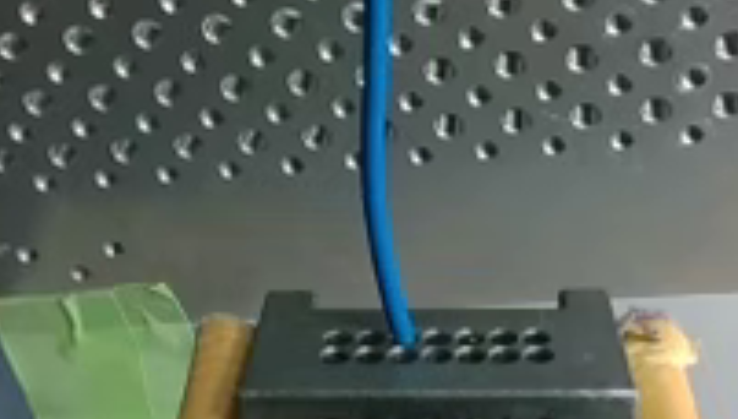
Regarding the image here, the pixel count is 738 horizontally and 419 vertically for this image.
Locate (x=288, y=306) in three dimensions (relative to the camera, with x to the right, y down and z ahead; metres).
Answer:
(-0.008, 0.010, 0.116)

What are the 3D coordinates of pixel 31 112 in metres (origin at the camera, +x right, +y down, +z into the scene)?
(-0.100, -0.029, 0.335)

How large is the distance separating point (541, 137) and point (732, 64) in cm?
5.8

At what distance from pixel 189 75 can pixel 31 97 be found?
52 millimetres

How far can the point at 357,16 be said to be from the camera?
0.306m

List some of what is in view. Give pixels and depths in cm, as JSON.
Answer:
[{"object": "black connector", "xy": [424, 406], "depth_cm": 10.3}]

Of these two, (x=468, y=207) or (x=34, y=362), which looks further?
(x=34, y=362)

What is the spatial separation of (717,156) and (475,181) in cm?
7.2

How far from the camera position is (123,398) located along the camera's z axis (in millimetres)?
410

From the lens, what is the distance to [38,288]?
0.386 meters

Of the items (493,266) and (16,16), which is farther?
(493,266)

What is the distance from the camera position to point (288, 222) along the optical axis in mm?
355

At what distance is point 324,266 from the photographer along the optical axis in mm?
367

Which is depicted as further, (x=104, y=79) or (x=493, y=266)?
(x=493, y=266)

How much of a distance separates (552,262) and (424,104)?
7.5 centimetres

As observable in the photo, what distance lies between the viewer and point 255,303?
1.254ft

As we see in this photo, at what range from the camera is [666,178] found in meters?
0.329

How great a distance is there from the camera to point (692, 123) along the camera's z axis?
31.4 centimetres
